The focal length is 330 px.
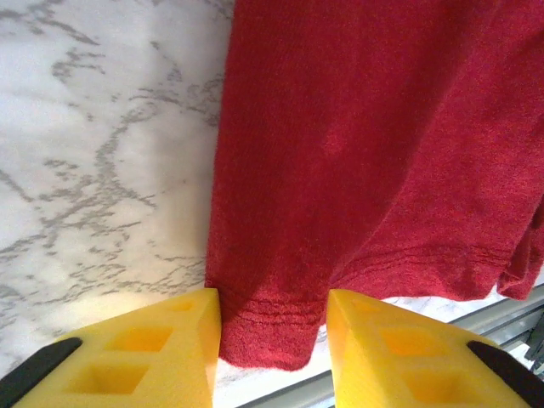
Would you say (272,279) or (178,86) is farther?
(272,279)

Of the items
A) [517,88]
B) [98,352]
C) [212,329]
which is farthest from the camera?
[517,88]

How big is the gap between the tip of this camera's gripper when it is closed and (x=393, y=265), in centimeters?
5.2

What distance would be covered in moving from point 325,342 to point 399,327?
7.5cm

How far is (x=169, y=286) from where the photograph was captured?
3.39 inches

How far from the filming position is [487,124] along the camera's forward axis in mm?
113

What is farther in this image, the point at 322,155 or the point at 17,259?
the point at 322,155

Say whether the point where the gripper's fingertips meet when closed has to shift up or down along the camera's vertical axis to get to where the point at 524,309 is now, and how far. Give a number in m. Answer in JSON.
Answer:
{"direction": "down", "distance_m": 0.059}

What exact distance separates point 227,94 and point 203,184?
21mm

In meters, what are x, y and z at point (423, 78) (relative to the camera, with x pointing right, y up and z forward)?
(0.041, 0.033, 0.089)

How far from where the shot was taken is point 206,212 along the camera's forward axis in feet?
0.272

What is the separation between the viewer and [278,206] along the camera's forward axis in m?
0.083

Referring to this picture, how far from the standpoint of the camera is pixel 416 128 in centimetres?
9.2

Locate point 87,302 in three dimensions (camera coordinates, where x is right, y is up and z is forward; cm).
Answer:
(-4.3, -2.3, 7.6)

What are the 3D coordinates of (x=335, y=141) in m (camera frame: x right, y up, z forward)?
(0.017, 0.016, 0.086)

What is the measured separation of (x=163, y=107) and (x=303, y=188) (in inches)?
1.50

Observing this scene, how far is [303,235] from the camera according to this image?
8.9 centimetres

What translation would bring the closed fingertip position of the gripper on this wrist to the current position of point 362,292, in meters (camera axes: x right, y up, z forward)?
(0.033, -0.003, 0.026)

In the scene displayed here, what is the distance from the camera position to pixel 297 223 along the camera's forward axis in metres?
0.088

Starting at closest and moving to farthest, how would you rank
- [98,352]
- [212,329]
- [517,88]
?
1. [98,352]
2. [212,329]
3. [517,88]

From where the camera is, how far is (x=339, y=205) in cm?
9.3

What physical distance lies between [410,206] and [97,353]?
100mm

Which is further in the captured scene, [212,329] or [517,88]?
[517,88]

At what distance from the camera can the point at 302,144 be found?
0.079m

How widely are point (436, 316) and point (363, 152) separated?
13.8cm

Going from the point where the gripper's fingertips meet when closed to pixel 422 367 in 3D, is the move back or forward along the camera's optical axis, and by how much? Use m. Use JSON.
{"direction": "back", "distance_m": 0.037}

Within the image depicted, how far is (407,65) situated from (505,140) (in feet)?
0.186
